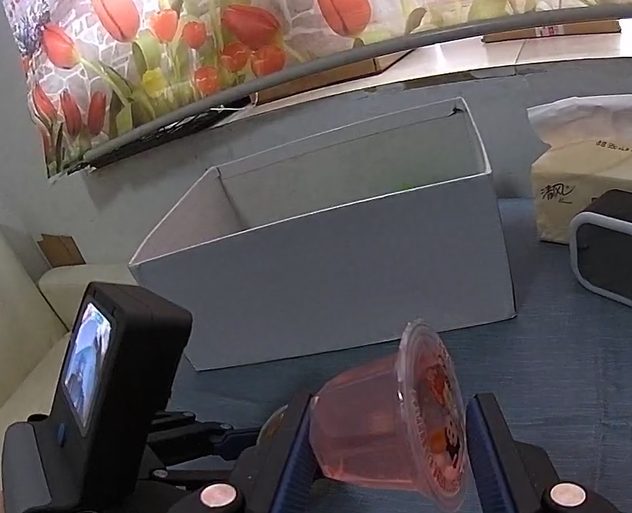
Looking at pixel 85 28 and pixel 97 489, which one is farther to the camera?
pixel 85 28

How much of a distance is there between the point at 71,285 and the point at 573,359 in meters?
1.22

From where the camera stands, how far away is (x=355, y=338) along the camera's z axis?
35.6 centimetres

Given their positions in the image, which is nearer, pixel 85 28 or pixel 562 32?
pixel 562 32

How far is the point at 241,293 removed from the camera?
34.9cm

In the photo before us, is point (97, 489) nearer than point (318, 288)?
Yes

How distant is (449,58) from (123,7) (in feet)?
1.64

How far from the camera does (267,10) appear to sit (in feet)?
1.78

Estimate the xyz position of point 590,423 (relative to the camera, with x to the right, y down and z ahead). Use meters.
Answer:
(0.157, 0.096, 0.222)

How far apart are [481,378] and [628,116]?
232mm

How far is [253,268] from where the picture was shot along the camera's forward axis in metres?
0.33

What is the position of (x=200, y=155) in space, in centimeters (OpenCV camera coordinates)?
(-20.2, -17.4, 77.7)

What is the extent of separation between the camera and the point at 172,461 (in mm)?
240

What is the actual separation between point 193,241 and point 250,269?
143 millimetres

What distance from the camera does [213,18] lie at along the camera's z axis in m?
0.57

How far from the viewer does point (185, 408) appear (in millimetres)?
372

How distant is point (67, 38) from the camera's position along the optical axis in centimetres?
67.6
